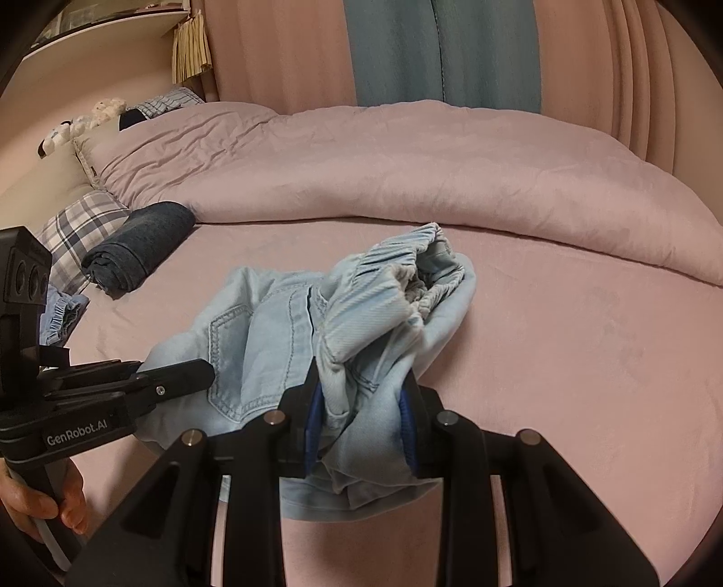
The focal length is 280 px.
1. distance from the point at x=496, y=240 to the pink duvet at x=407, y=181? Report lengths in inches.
My estimate is 5.5 in.
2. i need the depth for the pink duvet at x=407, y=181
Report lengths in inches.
The depth is 13.5 in.
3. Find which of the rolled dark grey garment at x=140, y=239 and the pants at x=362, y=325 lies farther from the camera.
It would be the rolled dark grey garment.
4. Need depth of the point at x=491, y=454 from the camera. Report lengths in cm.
The camera is 6.5 cm from the point at x=491, y=454.
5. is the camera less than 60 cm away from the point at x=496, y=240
yes
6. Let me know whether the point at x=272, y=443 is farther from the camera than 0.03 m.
yes
